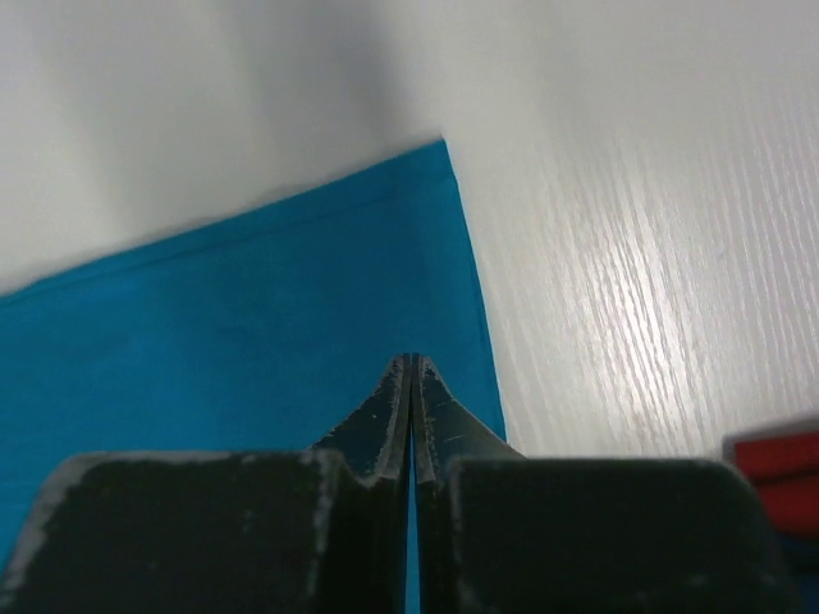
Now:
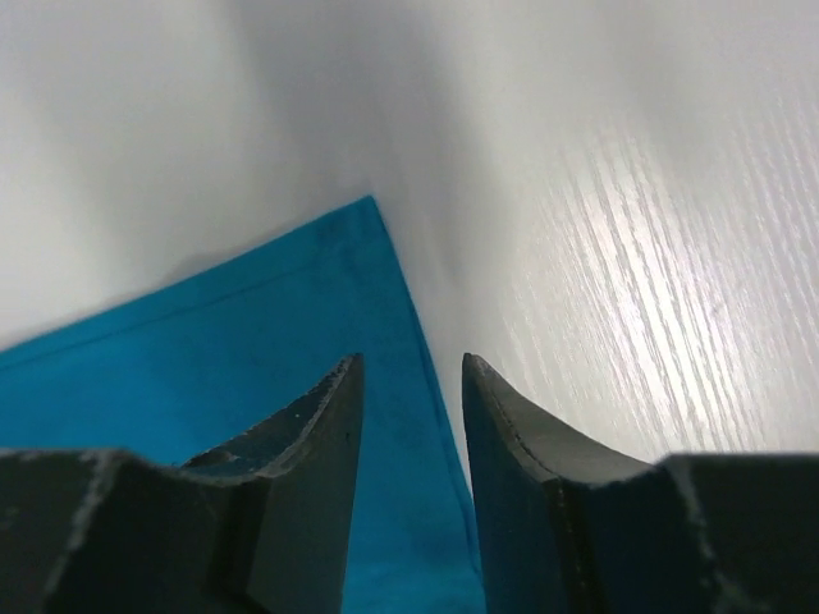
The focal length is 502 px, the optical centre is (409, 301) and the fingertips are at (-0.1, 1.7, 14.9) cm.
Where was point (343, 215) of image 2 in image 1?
[417, 156]
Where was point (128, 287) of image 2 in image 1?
[206, 212]
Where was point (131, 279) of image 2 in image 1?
[210, 205]
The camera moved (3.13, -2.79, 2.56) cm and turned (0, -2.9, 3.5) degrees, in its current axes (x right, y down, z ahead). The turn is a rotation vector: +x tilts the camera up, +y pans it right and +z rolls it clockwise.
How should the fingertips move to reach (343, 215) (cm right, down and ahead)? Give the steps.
Same point in image 1: (417, 156)
Lens distortion: small
With the camera's turn undone = (417, 156) rotated by (0, 2.9, -3.5) degrees = (434, 155)
Shift in x = 434 − 343 = 91 px
Pixels from centre = 434 − 409 = 25 px
Depth = (focal length × move right − pixels from centre × move ahead) ÷ shift = (502 × 3.13 − 25 × 2.56) ÷ 91 = (1571.26 − 64) ÷ 91 = 1507.26 ÷ 91 = 16.6 cm
Right of the camera = (x − centre x) × depth ÷ focal length = (343 − 409) × 16.6 ÷ 502 = -2.2 cm
Down from the camera = (y − centre y) × depth ÷ focal length = (215 − 301) × 16.6 ÷ 502 = -2.8 cm
From the fingertips = (right, down, depth) − fingertips = (-2.2, -2.8, 16.6) − (-0.1, 1.7, 14.9) = (-2.1, -4.5, 1.7) cm
Would the fingertips close on that exact spot? no
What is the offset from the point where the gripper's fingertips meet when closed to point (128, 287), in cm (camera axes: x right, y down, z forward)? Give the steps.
Same point in image 1: (206, 212)
Lens distortion: small
With the camera's turn undone = (206, 212) rotated by (0, 2.9, -3.5) degrees = (230, 225)
Shift in x = 230 − 128 = 102 px
Pixels from centre = 230 − 409 = -179 px
Depth = (focal length × move right − pixels from centre × move ahead) ÷ shift = (502 × 3.13 − (-179) × 2.56) ÷ 102 = (1571.26 − (-458.24)) ÷ 102 = 2029.5 ÷ 102 = 19.9 cm
Right of the camera = (x − centre x) × depth ÷ focal length = (128 − 409) × 19.9 ÷ 502 = -11.1 cm
Down from the camera = (y − centre y) × depth ÷ focal length = (287 − 301) × 19.9 ÷ 502 = -0.6 cm
From the fingertips = (right, down, depth) − fingertips = (-11.1, -0.6, 19.9) − (-0.1, 1.7, 14.9) = (-11.0, -2.3, 5.0) cm
Would the fingertips close on that exact spot? no
